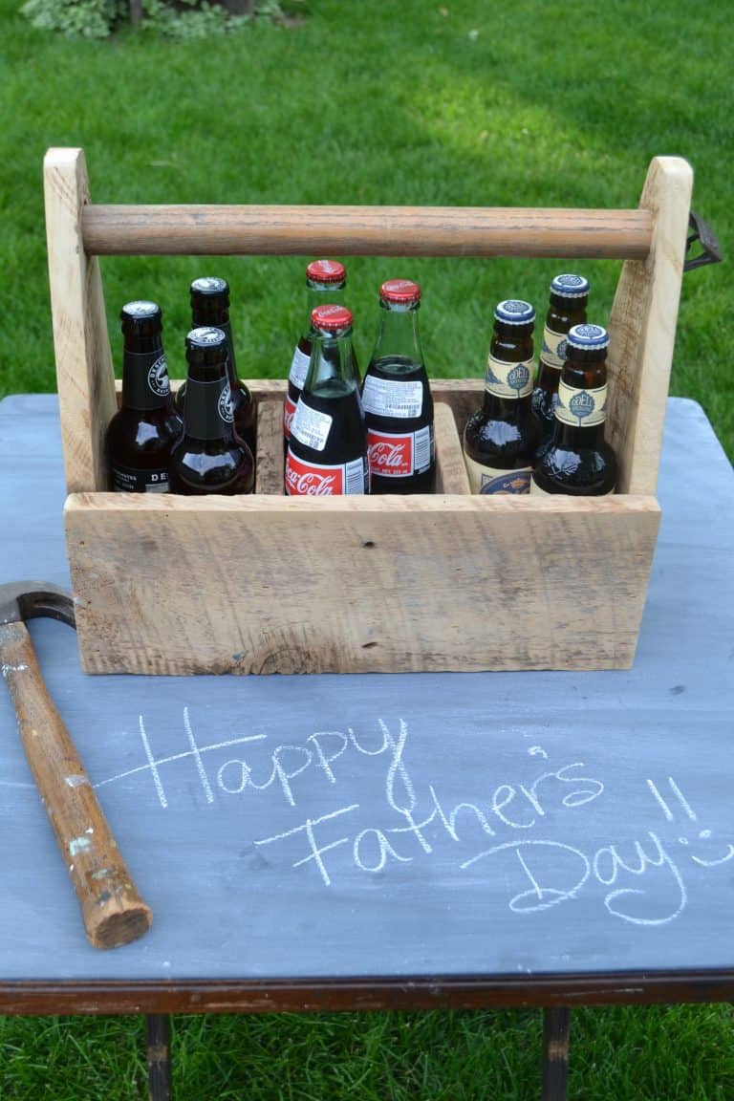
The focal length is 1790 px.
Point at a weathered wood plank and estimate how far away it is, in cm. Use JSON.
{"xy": [356, 581], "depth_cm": 123.5}
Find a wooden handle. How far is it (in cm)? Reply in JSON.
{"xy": [363, 230], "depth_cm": 123.4}
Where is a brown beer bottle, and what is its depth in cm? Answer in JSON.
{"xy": [143, 407], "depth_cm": 131.4}
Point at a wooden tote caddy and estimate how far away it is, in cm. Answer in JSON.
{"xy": [387, 545], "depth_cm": 121.8}
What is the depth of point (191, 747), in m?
1.20
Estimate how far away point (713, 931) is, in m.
1.09
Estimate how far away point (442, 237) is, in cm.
123.8
